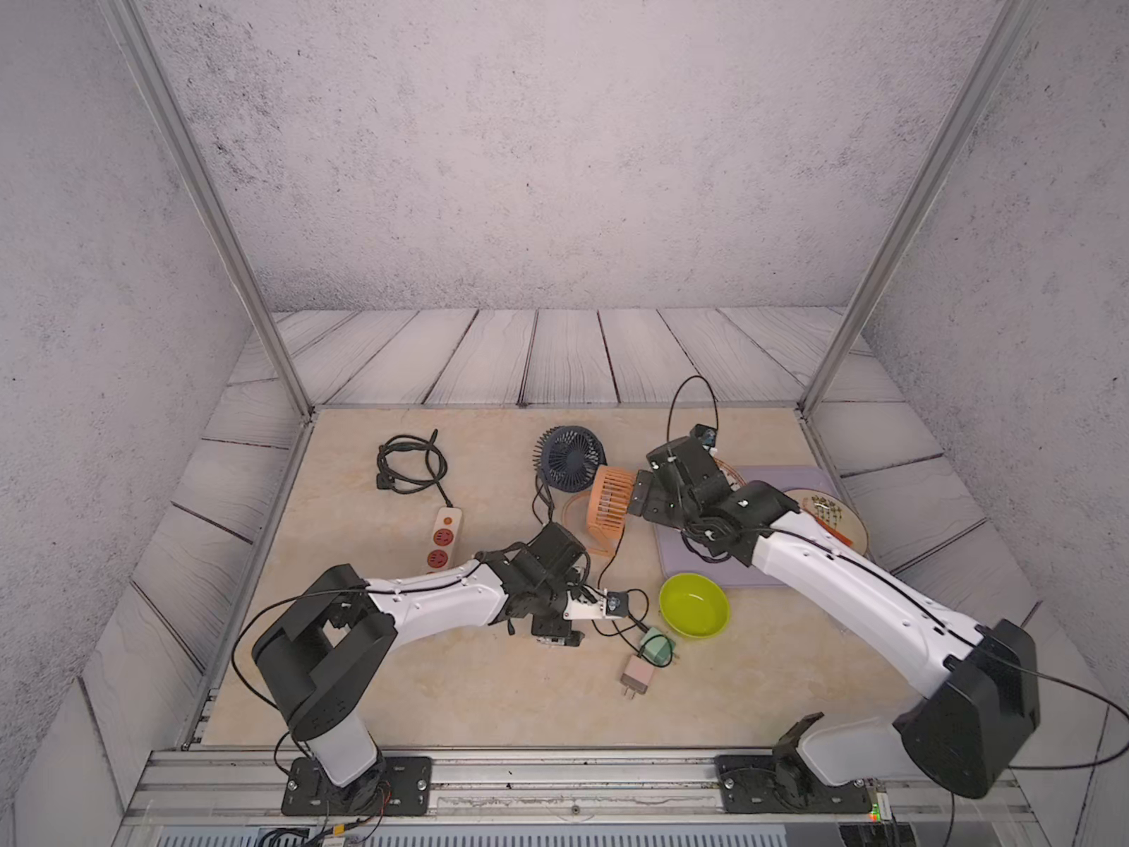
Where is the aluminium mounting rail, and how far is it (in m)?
(653, 787), 0.758 m
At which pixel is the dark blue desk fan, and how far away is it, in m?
(567, 458), 1.019 m
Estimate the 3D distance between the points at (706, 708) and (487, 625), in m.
0.423
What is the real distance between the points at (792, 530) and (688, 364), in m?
0.710
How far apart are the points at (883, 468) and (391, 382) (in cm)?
103.7
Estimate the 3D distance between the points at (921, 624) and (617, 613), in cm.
37.0
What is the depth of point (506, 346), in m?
1.146
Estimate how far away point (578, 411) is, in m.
1.236
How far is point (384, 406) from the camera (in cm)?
125.7
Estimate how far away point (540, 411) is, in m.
1.240
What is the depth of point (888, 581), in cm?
47.3
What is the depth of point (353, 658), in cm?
44.8
